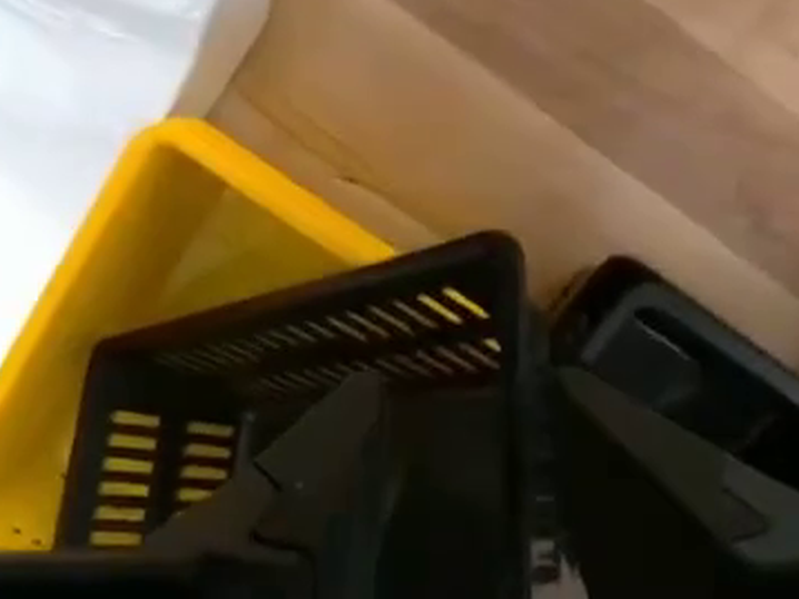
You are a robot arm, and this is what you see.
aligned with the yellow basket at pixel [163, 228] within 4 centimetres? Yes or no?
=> No
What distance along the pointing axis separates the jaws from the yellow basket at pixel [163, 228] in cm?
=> Approx. 10.6 centimetres
